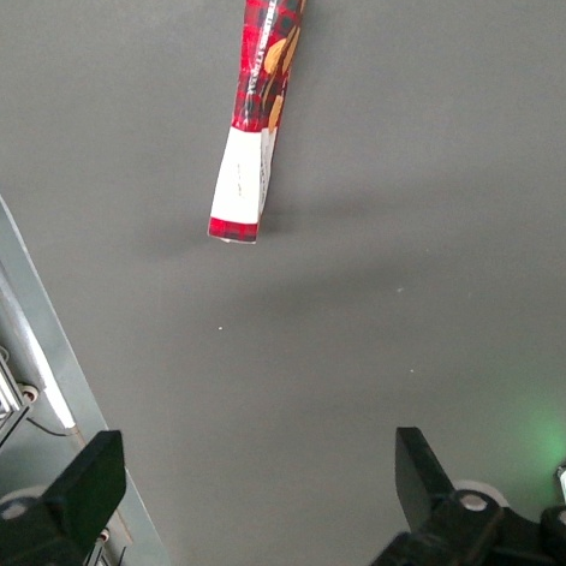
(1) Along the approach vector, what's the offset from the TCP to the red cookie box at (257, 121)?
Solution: ~21.7 centimeters
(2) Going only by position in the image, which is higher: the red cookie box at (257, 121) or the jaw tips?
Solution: the red cookie box at (257, 121)
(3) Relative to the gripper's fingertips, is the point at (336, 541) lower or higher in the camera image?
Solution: lower
